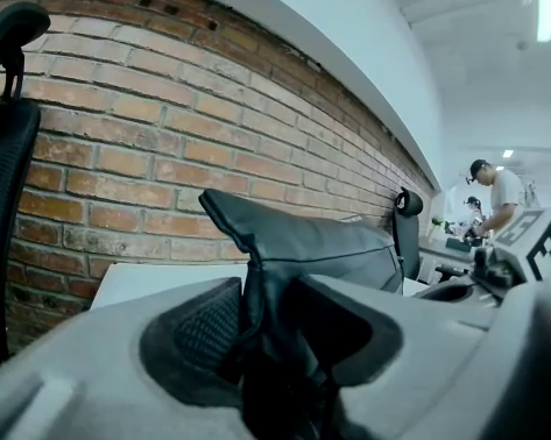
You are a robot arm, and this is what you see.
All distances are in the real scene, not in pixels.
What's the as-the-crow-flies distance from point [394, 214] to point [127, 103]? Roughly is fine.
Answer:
It's about 118 cm.
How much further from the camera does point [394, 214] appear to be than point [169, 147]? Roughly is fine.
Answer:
Roughly 57 cm farther from the camera.
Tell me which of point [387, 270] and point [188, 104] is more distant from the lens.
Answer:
Point [188, 104] lies farther out.
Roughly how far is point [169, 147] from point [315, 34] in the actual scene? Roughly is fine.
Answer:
The distance is about 49 cm.
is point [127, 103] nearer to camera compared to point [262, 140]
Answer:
Yes
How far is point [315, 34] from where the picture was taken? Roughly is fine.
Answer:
About 32 cm from the camera.
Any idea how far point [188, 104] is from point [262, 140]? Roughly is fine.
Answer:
It comes to 21 cm.
